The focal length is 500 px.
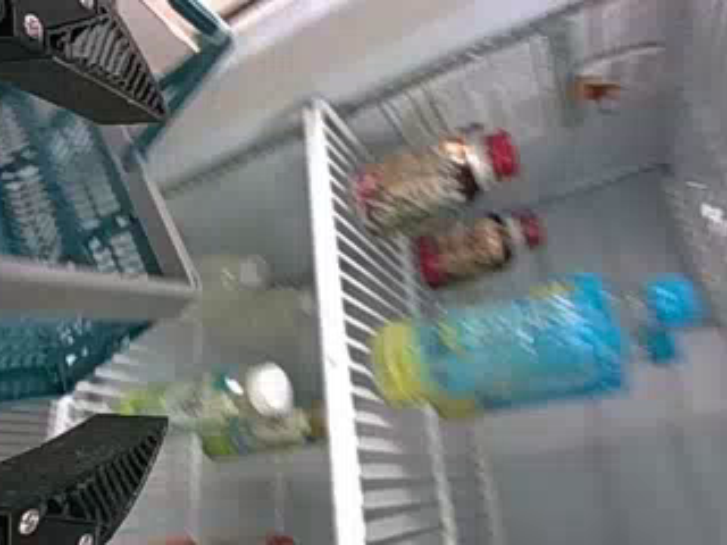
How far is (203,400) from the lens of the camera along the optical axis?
1.370 feet

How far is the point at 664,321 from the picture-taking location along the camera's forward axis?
306 millimetres

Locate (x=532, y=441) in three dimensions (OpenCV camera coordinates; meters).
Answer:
(0.189, 0.190, 0.558)

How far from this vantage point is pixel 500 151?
0.373 meters

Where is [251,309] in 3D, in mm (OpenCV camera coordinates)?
(-134, 44, 583)

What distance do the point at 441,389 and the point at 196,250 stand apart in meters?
0.400

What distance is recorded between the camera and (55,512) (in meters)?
0.113

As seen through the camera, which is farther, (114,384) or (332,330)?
(114,384)

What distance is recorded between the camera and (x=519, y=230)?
50.0 centimetres

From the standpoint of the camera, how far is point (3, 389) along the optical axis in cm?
30.6

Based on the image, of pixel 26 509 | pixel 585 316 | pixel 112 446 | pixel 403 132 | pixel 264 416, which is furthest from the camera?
pixel 403 132

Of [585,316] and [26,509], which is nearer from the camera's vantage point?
[26,509]

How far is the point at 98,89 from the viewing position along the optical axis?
140 mm

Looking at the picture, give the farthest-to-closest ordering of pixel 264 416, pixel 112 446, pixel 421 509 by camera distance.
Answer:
1. pixel 264 416
2. pixel 421 509
3. pixel 112 446

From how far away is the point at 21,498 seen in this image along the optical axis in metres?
0.107

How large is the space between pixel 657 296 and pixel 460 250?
220mm

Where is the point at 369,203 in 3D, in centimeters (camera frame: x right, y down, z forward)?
(0.4, -5.5, 39.4)

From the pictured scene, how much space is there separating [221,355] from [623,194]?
0.522m

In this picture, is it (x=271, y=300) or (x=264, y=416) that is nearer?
(x=264, y=416)

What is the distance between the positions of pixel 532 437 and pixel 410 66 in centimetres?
41.5

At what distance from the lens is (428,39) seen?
0.381m

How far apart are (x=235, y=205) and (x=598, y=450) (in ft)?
1.548

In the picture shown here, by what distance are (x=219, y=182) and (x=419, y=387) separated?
0.301m
